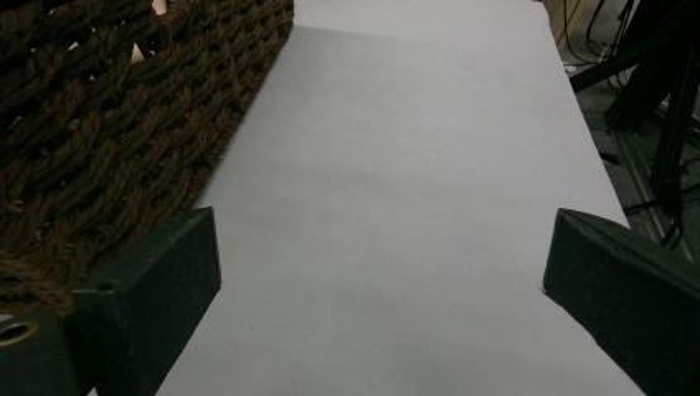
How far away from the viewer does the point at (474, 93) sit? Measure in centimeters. Approximately 23.9 cm.
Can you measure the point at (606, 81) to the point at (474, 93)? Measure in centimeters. It's about 147.9 cm.
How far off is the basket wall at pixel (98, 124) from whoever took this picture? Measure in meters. Depth: 0.112 m.
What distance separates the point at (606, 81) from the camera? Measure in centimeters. It's 135.6 cm away.
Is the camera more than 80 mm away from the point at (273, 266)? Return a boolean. True
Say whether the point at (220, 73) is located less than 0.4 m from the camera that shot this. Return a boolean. True
